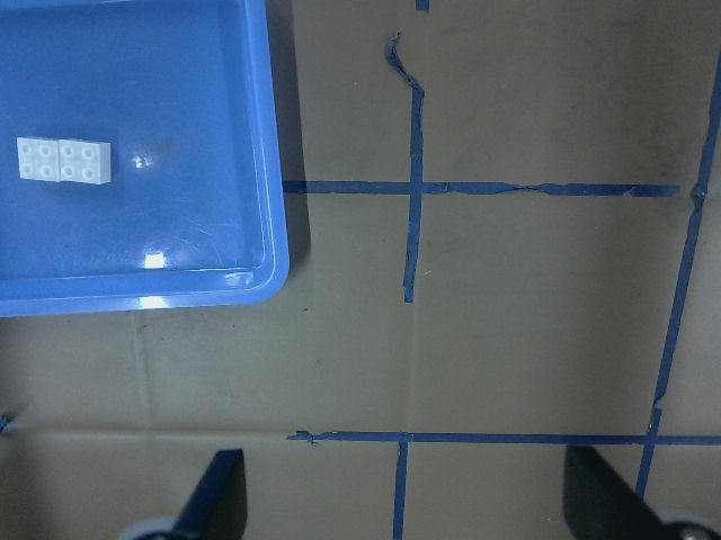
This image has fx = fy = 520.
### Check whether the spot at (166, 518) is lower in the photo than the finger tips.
Yes.

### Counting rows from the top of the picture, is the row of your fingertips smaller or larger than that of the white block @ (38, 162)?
The row number is larger for the fingertips.

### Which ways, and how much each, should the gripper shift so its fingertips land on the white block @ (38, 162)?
For the jaws to reach the white block @ (38, 162), they need to travel 27.0 cm left, 12.0 cm up and 26.5 cm forward.

